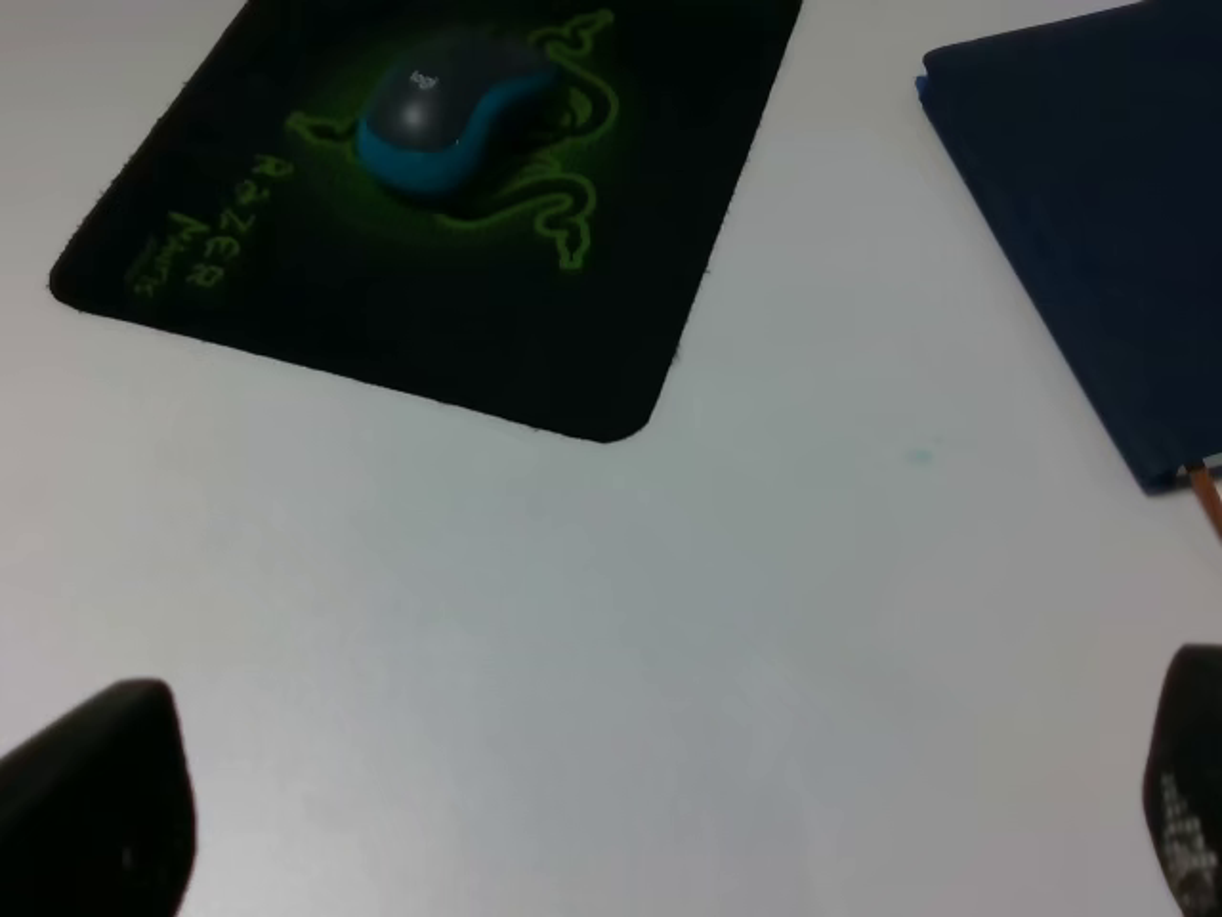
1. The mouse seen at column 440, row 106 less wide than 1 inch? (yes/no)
No
